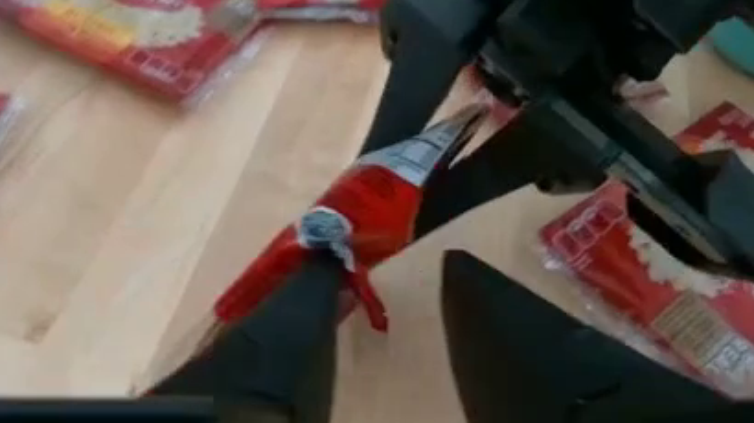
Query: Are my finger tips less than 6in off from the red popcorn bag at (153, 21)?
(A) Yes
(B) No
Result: B
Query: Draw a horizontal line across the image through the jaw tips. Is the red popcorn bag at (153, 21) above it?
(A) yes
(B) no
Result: A
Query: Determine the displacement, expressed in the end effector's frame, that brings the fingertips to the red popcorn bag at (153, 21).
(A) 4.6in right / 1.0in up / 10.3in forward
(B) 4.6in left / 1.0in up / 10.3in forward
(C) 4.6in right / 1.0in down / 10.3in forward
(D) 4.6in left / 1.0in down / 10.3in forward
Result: B
